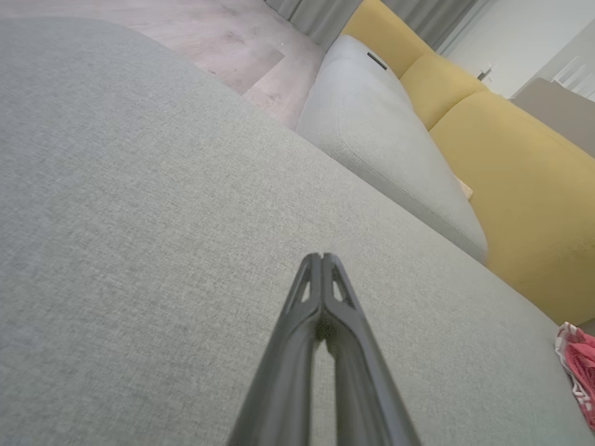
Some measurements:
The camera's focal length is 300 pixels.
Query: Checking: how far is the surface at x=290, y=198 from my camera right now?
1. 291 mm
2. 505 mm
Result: 1. 291 mm
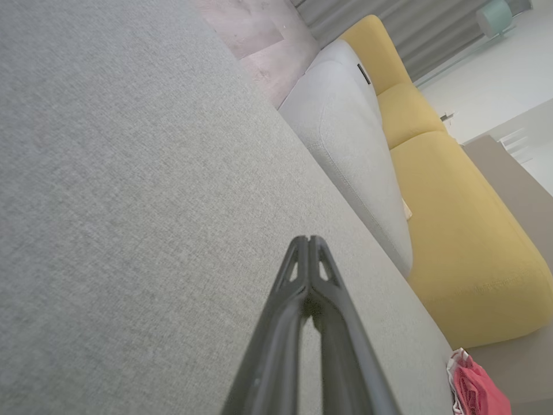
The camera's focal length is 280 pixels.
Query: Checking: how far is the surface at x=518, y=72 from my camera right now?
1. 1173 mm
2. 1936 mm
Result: 2. 1936 mm
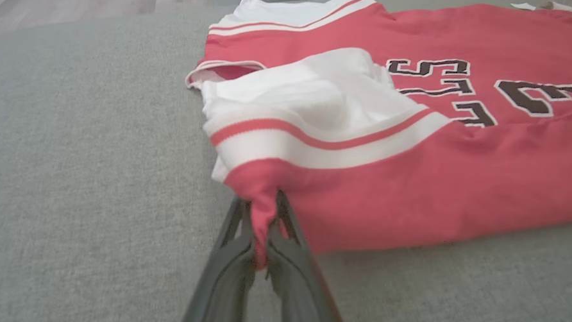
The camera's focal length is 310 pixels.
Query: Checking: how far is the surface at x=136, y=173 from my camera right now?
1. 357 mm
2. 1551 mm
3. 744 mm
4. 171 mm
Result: 4. 171 mm
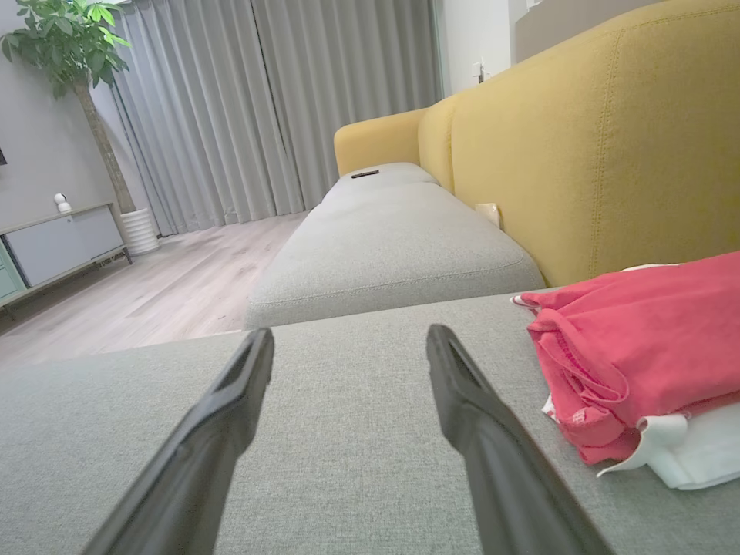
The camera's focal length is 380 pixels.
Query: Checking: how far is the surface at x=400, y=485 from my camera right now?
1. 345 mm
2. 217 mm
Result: 2. 217 mm
